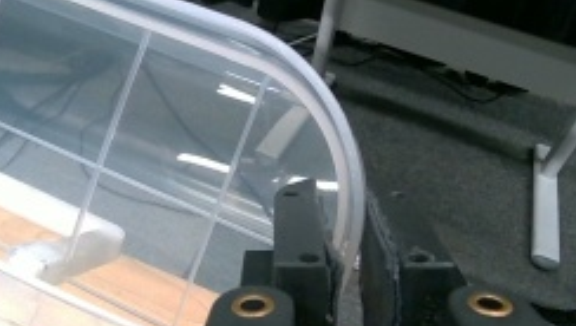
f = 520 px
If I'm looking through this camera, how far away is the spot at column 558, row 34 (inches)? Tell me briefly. From the lens, the spot at column 558, row 34 is about 62.8 in away.
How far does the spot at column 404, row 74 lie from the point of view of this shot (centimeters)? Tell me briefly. Looking through the camera, the spot at column 404, row 74 is about 184.9 cm away.
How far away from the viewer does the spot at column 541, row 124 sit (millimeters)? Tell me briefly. The spot at column 541, row 124 sits 1757 mm from the camera.
